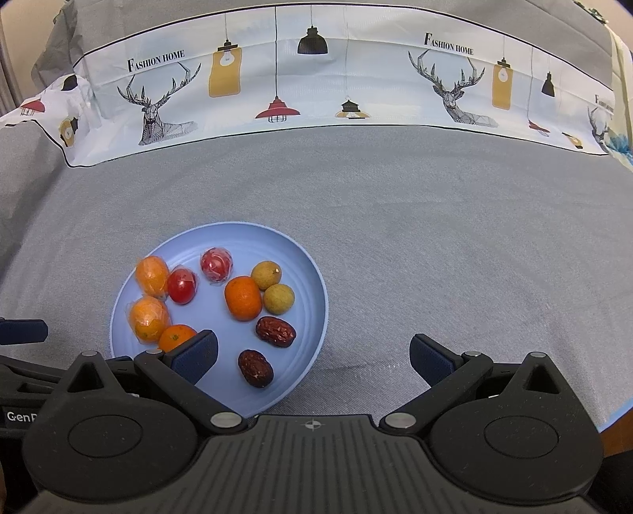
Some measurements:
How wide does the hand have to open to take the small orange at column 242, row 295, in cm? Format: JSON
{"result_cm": 3.0}
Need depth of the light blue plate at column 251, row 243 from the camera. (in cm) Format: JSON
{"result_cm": 29.5}
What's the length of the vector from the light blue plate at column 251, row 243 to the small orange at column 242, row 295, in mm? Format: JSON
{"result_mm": 75}
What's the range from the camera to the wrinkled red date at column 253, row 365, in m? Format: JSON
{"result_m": 0.211}
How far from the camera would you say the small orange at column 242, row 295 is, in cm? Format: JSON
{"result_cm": 23.6}
